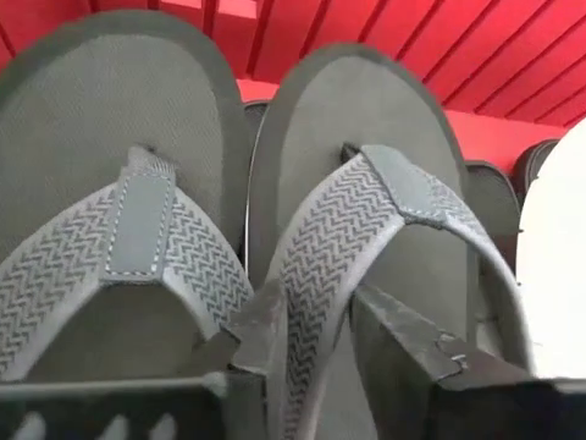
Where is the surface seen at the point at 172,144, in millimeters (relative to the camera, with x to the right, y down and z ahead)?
(-46, -29, 151)

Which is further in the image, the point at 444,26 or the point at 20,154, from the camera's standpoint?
the point at 444,26

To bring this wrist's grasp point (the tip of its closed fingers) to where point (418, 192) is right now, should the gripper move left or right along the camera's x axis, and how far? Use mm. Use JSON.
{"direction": "right", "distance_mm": 27}

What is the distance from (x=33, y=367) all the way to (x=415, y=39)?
10.52 inches

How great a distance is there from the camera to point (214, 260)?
0.120 m

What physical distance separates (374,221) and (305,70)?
8.8 cm

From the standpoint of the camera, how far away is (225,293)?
0.118 m

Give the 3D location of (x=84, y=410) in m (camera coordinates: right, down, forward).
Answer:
(-0.019, 0.017, 0.034)

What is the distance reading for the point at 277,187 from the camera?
0.489 feet

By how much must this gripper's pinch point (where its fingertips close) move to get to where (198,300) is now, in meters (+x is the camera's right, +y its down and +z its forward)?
(-0.034, 0.002, 0.000)

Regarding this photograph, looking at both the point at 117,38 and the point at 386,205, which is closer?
the point at 386,205

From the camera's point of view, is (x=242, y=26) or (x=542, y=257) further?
(x=242, y=26)

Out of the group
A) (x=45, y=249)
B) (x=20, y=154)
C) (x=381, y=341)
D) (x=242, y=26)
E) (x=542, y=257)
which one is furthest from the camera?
(x=242, y=26)

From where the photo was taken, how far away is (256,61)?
0.268m

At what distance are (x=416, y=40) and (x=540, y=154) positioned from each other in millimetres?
131

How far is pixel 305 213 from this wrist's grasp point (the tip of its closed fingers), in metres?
0.022

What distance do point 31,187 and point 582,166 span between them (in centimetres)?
22.2

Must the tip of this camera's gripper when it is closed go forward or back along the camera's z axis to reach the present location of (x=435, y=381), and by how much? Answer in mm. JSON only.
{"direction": "back", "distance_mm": 52}

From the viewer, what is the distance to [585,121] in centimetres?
17.8

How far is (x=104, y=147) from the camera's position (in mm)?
143

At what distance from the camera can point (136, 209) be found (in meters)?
0.116

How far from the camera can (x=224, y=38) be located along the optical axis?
0.808 ft

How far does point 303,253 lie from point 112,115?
0.311 ft

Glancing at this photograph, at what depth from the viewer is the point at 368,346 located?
0.282ft

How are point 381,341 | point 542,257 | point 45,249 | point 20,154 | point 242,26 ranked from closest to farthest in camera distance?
1. point 381,341
2. point 45,249
3. point 20,154
4. point 542,257
5. point 242,26

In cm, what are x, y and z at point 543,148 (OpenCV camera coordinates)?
(18.8, -5.4, 30.1)

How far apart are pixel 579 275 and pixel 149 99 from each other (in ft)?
0.618
